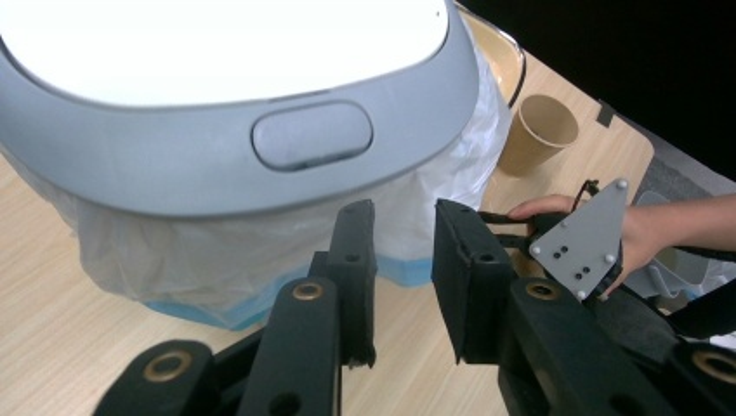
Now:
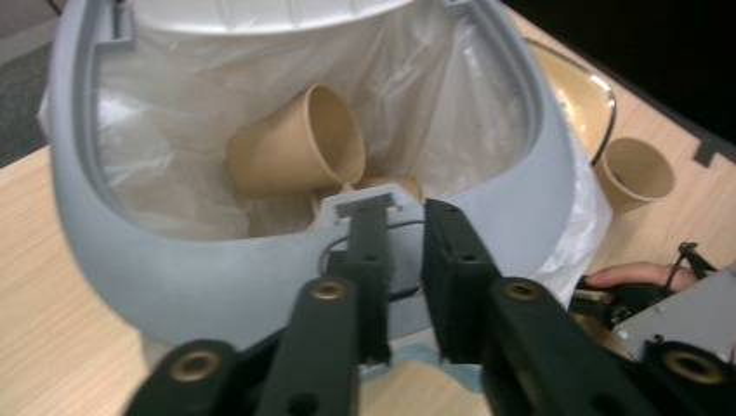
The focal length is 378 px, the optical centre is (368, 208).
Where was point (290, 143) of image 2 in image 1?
hidden
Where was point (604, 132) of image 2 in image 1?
[518, 81]
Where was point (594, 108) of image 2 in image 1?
[509, 64]
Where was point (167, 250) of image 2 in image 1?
[100, 122]
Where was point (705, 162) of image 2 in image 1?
[606, 123]
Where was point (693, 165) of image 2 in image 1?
[596, 125]
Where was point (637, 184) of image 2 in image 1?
[550, 137]
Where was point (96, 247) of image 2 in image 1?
[23, 120]
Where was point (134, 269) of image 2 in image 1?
[67, 139]
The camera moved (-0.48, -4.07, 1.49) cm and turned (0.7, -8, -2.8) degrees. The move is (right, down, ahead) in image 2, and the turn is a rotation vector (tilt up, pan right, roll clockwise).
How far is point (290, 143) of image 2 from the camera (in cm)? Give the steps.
Same point in image 1: hidden, so can't triangulate
Estimated depth ≈ 24.6 cm
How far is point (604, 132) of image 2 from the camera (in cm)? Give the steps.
Same point in image 1: (518, 81)
Lens distortion: small
Without the rotation = (518, 81) rotated by (-0.7, 8, 2.8) degrees = (589, 87)
Shift in y = 87 - 132 = -45 px
Pixels from centre = 87 - 208 = -121 px
Depth = (focal length × move down - pixels from centre × move ahead) / shift = (378 × (-4.07) - (-121) × 1.49) / (-45) = (-1538.46 - (-180.29)) / (-45) = -1358.17 / (-45) = 30.2 cm
